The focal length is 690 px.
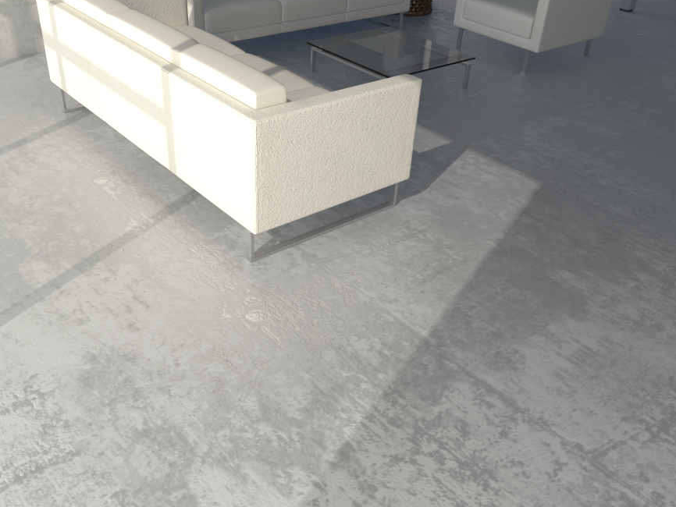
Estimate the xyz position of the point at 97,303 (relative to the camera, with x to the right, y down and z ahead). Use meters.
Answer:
(-0.82, 0.17, 2.37)

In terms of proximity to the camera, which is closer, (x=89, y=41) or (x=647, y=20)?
(x=89, y=41)

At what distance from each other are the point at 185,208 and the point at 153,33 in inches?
28.3

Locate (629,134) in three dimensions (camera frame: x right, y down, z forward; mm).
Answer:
(1646, -672, 3921)

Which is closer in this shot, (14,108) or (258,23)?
(14,108)

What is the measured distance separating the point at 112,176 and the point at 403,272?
56.4 inches

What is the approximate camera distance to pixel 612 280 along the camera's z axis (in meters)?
2.67

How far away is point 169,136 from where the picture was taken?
110 inches

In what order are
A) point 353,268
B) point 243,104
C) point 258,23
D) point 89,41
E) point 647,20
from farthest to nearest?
point 647,20 > point 258,23 > point 89,41 > point 353,268 > point 243,104

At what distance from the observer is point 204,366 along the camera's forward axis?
2139mm

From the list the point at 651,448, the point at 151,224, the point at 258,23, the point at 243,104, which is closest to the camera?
the point at 651,448

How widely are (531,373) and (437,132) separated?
1887 millimetres

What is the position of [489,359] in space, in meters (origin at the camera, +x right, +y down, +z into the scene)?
(0.49, 0.34, 2.25)

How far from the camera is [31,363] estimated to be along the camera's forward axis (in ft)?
6.91

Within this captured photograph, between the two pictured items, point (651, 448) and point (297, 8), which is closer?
point (651, 448)

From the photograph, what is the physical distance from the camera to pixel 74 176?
312 centimetres

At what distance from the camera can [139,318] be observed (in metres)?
2.31

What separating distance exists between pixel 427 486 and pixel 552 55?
13.5ft

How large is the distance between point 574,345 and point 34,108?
301 cm

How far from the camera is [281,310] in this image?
2394 millimetres

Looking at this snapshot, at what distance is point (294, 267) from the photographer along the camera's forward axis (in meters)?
2.62

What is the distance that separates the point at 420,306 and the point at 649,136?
88.0 inches

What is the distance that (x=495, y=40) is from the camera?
535cm
